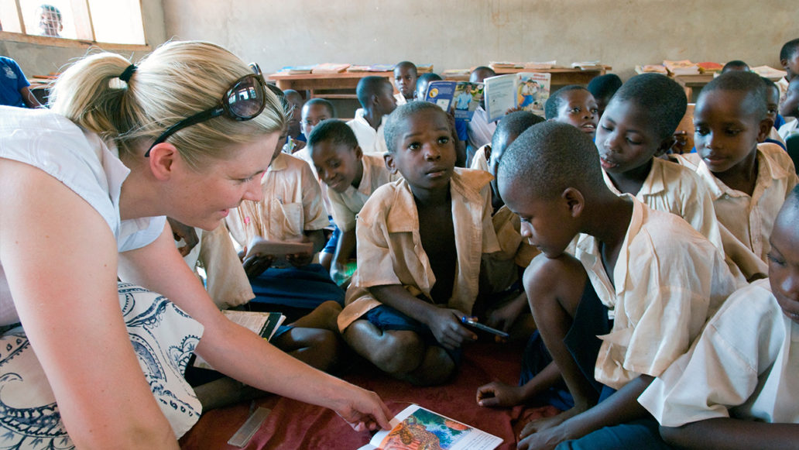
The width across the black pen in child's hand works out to 0.010 meters.
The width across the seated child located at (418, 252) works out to 0.312 meters.
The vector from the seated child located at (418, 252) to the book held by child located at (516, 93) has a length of 0.957 meters.
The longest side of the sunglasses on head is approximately 0.180 meters.
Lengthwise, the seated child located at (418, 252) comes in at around 0.612 meters.
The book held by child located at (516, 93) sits 2.060 meters from the camera.
